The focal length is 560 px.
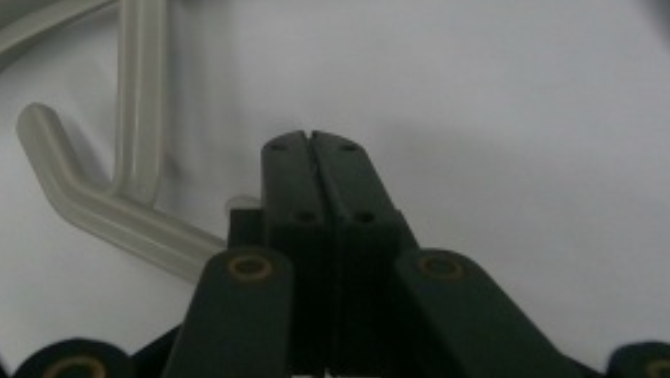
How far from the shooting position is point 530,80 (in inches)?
4.61

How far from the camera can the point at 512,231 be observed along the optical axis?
12.0 centimetres

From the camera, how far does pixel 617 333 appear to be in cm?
11.8

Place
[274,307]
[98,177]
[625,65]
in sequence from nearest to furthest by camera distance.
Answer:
[274,307], [625,65], [98,177]

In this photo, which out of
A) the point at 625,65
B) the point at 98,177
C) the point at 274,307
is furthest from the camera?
the point at 98,177

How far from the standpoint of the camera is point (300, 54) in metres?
0.125

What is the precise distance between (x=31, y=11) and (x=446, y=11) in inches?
3.82

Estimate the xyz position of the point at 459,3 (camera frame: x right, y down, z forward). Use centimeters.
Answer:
(2.5, -3.9, 11.8)

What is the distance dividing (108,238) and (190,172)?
0.023 meters

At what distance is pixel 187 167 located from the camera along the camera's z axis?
0.125 m

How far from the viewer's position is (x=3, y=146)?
0.468 ft

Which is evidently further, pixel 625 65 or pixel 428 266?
pixel 625 65

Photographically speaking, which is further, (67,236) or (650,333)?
(67,236)

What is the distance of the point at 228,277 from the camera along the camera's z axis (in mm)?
67

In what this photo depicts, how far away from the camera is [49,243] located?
0.144m

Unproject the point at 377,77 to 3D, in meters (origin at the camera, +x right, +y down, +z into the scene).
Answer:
(0.009, -0.024, 0.122)

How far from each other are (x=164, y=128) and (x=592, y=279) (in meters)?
0.092

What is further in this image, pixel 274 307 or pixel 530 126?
pixel 530 126

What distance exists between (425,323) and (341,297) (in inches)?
0.64

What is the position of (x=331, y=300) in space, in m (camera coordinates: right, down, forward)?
(-0.001, 0.015, 0.078)

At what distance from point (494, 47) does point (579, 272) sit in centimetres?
4.8

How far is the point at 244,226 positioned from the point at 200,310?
1.01 inches

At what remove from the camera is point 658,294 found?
0.116 metres
